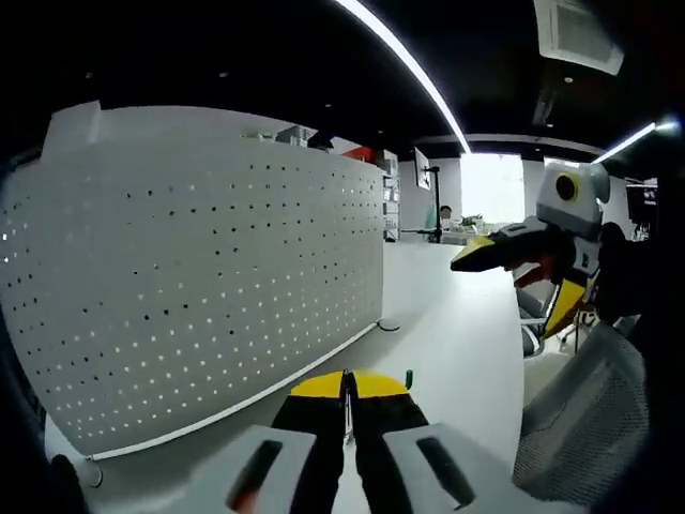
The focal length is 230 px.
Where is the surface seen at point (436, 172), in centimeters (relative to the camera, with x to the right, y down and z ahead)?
(90.4, -92.1, 199.4)

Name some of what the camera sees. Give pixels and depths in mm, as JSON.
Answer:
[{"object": "white table", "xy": [450, 343], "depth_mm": 436}]

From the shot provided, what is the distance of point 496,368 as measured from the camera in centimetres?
32.3

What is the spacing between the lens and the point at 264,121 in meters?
2.70

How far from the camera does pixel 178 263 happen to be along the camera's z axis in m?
0.20

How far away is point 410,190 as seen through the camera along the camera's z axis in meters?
5.61

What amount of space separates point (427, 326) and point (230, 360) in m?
0.44

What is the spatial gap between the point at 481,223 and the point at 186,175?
14.225 feet

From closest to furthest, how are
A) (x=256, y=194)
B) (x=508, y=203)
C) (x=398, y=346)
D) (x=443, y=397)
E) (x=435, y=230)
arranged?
(x=256, y=194)
(x=443, y=397)
(x=398, y=346)
(x=435, y=230)
(x=508, y=203)

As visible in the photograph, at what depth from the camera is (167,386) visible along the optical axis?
7.23 inches

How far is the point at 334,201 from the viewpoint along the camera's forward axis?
0.38m

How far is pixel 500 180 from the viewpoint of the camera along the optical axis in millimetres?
4423

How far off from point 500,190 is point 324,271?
19.547ft

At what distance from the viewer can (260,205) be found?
0.889 feet

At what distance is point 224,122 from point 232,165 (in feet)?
9.86

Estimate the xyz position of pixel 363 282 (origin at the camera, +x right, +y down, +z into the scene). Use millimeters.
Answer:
(38, 35, 476)

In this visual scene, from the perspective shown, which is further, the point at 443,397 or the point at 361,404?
the point at 443,397

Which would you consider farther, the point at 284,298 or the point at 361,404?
the point at 284,298
